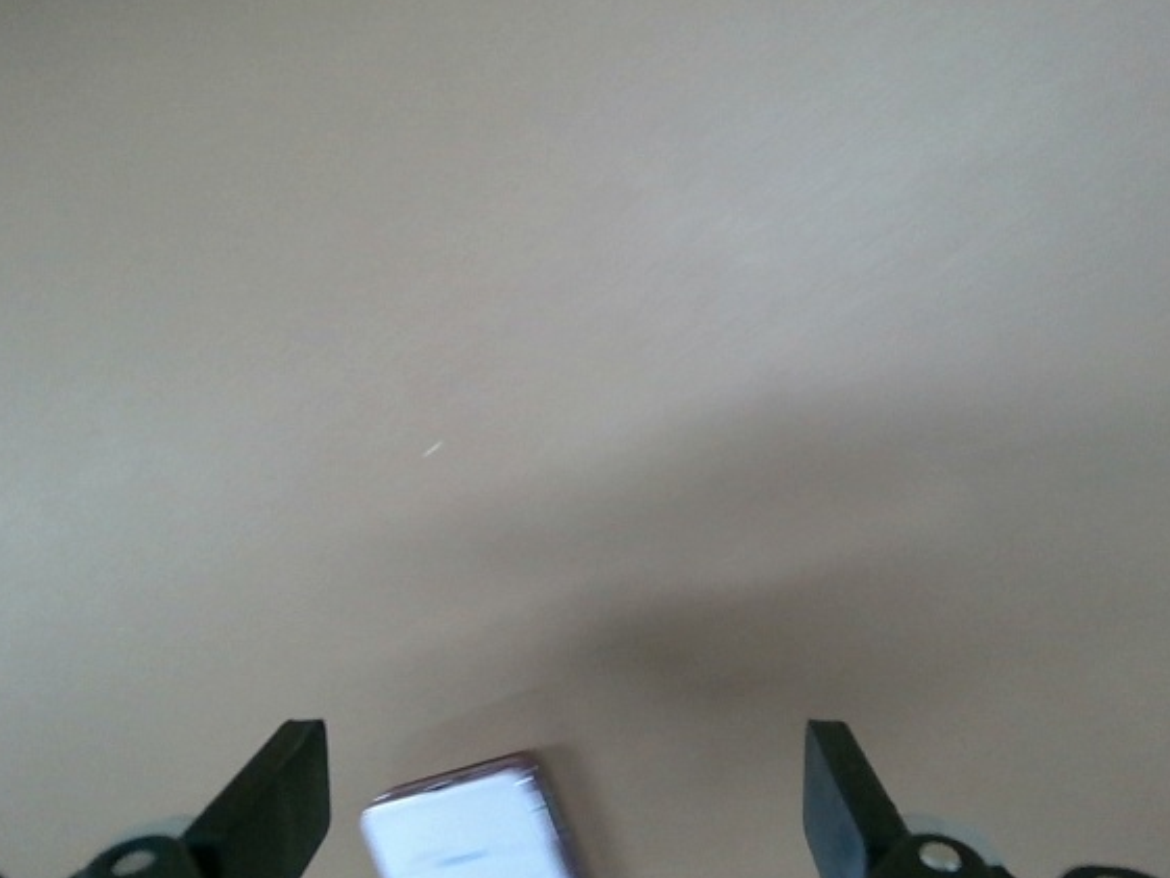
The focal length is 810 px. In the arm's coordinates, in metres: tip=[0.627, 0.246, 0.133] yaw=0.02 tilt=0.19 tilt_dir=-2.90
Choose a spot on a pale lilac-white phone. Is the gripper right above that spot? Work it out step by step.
Pale lilac-white phone: pixel (470, 843)
Where the gripper would land: (660, 552)
Error right in the picture ≈ -0.073 m
Error up in the picture ≈ -0.113 m
Picture right, in the arm's axes = (cos(yaw), sin(yaw)) = (cos(0.02), sin(0.02)) = (1.000, 0.020)
Picture up, in the arm's axes = (-sin(yaw), cos(yaw)) = (-0.020, 1.000)
Move = error right × picture right + error up × picture up = -0.073 × (1.000, 0.020) + (-0.113) × (-0.020, 1.000) = (-0.071, -0.114) m
Target = tip + move = (0.627, 0.246) + (-0.071, -0.114) = (0.556, 0.132) m
Length of the move = √((-0.071)² + (-0.114)²) = 0.134 m
Lined up (within 0.02 m)? 0.134 ≥ 0.02, so no
